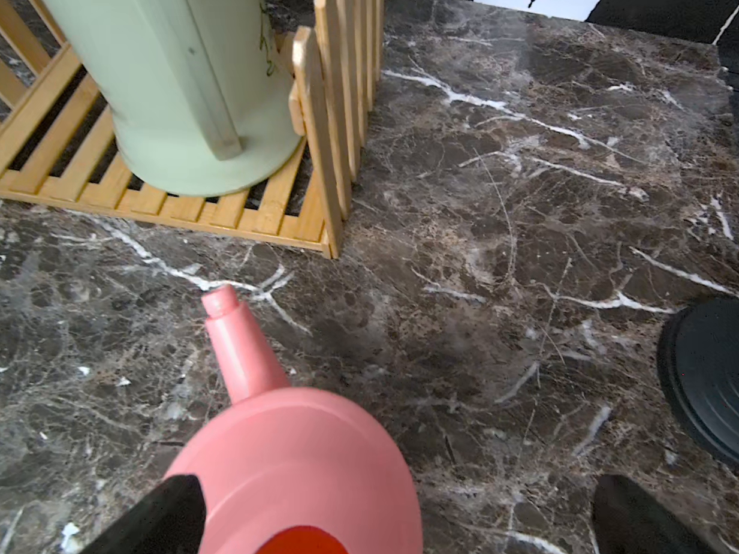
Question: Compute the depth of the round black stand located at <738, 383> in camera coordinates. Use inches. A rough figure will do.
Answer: ~11 inches

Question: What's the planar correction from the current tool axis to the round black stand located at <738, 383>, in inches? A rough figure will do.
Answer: 9 inches to the right and 4 inches down

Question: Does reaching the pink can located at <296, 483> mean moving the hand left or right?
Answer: Left

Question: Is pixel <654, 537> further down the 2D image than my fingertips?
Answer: Yes

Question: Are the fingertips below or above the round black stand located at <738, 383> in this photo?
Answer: Below

